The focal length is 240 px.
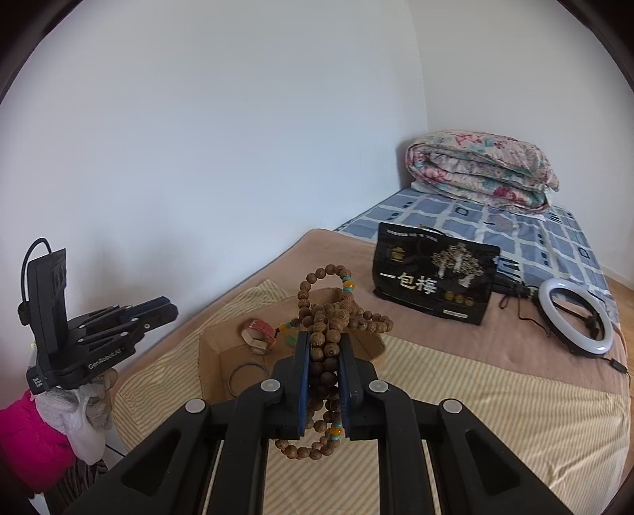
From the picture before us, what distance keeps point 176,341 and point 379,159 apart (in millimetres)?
958

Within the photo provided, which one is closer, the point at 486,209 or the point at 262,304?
the point at 262,304

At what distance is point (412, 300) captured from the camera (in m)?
0.437

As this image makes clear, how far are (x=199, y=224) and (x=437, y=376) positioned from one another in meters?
0.528

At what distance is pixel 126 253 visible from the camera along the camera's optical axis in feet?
1.183

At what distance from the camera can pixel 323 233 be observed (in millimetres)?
713

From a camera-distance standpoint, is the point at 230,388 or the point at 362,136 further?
the point at 362,136

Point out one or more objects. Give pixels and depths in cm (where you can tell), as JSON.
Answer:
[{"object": "box", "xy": [216, 356], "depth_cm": 38.6}, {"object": "white ring light", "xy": [574, 321]}]

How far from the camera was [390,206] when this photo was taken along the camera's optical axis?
938 mm

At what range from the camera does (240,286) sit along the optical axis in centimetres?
56.6

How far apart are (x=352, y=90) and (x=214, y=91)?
0.513 meters

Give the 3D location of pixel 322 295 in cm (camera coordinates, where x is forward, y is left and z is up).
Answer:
(42.7, -0.7, -3.6)

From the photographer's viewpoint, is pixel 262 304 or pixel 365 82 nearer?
pixel 262 304

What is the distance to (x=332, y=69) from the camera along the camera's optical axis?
1.853ft

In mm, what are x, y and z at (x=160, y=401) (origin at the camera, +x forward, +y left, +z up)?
(319, 277, -222)

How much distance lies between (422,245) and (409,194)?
0.756 meters

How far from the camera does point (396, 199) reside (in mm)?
999

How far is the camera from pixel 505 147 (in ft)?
2.214
